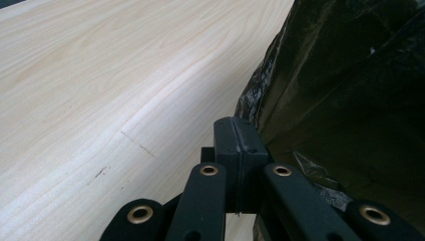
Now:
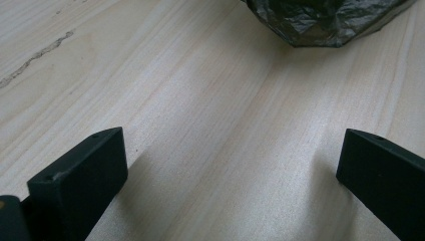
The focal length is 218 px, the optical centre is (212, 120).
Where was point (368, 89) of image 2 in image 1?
out of view
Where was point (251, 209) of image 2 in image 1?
out of view
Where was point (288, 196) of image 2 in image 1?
out of view
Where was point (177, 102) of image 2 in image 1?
out of view
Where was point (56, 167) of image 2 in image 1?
on the gripper
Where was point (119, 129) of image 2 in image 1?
on the gripper
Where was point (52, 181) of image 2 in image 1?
on the gripper
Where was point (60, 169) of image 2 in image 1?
on the gripper
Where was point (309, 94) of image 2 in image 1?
out of view
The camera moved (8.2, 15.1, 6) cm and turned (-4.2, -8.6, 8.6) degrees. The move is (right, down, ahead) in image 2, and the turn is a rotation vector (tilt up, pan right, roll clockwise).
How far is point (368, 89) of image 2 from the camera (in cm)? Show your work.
Same point in image 1: out of view, so can't triangulate
Estimated depth ≈ 11.8 cm
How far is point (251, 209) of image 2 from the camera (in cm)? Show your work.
Same point in image 1: out of view, so can't triangulate
Estimated depth ≈ 9.1 cm
